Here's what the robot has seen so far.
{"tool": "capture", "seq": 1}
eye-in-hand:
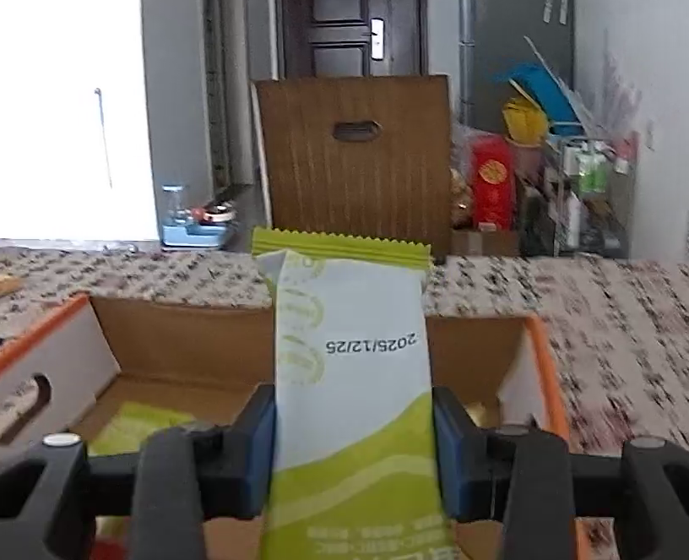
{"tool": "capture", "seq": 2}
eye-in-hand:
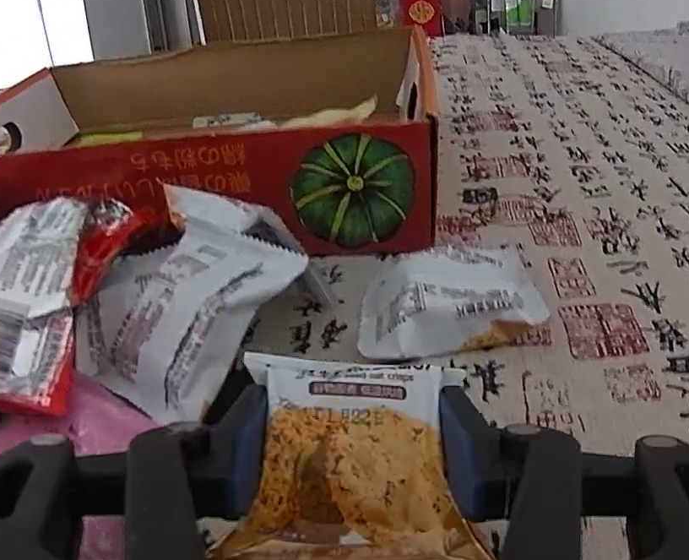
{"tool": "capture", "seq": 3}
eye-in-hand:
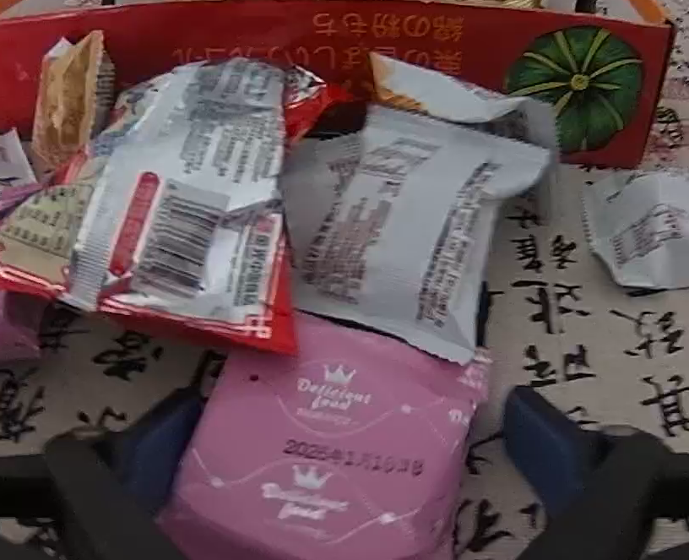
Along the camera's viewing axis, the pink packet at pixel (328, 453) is 12cm out.
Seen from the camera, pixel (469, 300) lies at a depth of 16cm.
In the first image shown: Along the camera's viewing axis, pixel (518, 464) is 9cm out.
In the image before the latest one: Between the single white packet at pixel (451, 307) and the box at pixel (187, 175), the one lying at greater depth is the box.
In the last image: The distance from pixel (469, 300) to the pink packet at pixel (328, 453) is 6cm.
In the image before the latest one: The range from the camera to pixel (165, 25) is 366cm.
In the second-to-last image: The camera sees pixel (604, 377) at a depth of 22cm.
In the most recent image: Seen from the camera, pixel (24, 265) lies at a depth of 14cm.
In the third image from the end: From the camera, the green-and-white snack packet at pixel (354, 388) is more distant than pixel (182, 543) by 7cm.
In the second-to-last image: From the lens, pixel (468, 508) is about 10cm away.
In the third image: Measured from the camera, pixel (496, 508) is 14cm away.
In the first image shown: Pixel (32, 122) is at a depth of 274cm.
